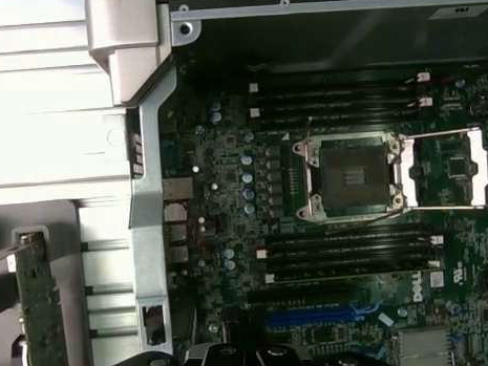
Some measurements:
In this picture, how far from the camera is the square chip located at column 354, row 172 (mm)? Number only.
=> 353
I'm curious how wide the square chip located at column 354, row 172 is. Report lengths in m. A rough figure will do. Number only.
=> 0.06
